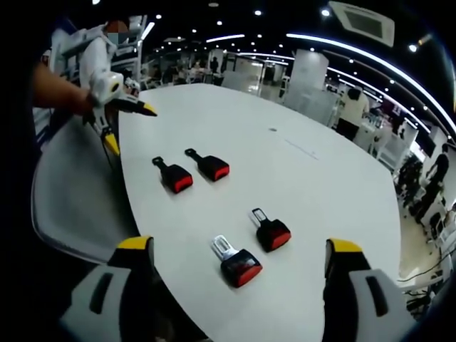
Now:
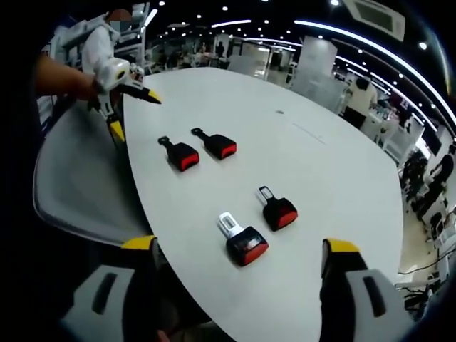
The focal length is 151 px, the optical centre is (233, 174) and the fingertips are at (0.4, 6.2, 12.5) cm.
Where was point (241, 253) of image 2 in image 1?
[236, 275]
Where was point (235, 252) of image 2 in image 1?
[229, 274]
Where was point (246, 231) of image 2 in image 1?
[240, 254]
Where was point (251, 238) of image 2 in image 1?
[245, 260]
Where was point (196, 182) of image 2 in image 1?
[190, 205]
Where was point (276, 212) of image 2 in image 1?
[270, 234]
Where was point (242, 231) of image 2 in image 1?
[236, 253]
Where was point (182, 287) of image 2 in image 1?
[177, 304]
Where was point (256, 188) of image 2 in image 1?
[250, 210]
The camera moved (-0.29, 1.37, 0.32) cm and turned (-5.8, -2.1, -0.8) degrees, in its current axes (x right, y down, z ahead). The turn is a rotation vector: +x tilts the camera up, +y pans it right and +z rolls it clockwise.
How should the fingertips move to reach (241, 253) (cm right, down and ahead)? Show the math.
In image 1: (236, 275)
Lens distortion: too large to triangulate
Estimated depth ≈ 18.4 cm
Right of the camera ≈ 1.2 cm
Down from the camera ≈ 10.6 cm
From the fingertips = (right, down, depth) - fingertips = (1.2, 10.6, 18.4) - (0.4, 6.2, 12.5) = (0.8, 4.4, 5.9) cm
If I closed now, would that point be between the fingertips? no
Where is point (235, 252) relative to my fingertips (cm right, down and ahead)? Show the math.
In image 1: (229, 274)
Lens distortion: too large to triangulate
Estimated depth ≈ 19.0 cm
Right of the camera ≈ 0.3 cm
Down from the camera ≈ 10.8 cm
From the fingertips = (right, down, depth) - fingertips = (0.3, 10.8, 19.0) - (0.4, 6.2, 12.5) = (-0.1, 4.6, 6.5) cm
If I closed now, would that point be between the fingertips? no
